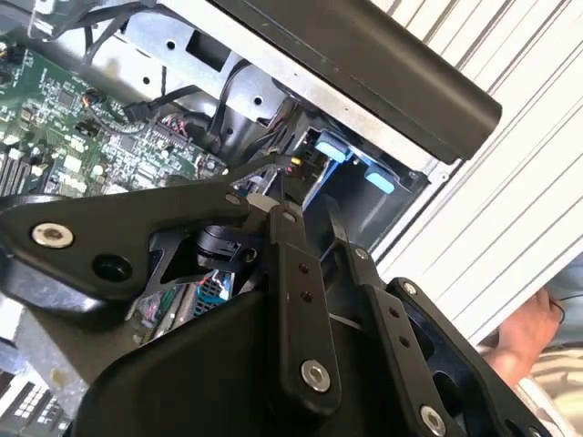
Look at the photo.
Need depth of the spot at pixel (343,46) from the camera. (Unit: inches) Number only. 6.1
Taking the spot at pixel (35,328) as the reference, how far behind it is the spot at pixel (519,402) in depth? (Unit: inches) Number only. 1.0
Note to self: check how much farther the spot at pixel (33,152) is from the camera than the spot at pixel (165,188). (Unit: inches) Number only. 8.6
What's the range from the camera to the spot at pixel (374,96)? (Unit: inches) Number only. 6.5
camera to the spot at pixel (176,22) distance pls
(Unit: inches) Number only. 8.3
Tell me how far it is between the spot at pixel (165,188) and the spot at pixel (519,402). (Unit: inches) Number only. 4.1
